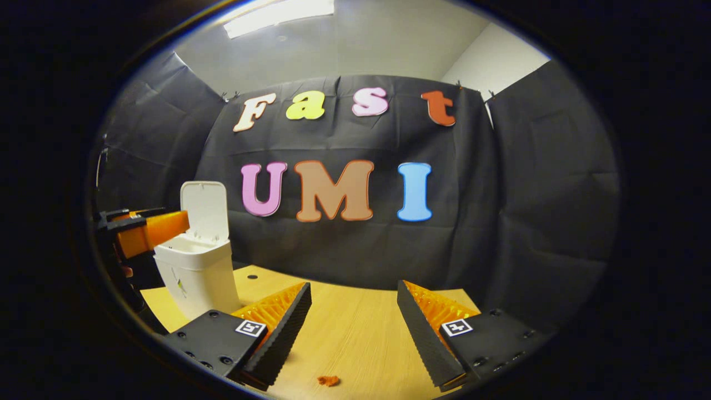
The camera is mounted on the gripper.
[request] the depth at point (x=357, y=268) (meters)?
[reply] 0.817 m
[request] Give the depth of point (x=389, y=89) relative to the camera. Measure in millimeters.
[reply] 836 mm
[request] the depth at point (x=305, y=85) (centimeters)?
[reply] 92.4 cm
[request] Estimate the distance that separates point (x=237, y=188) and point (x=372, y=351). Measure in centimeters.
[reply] 109.8 cm
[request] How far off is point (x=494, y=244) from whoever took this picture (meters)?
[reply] 0.683 m
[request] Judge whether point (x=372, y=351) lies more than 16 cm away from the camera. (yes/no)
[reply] yes
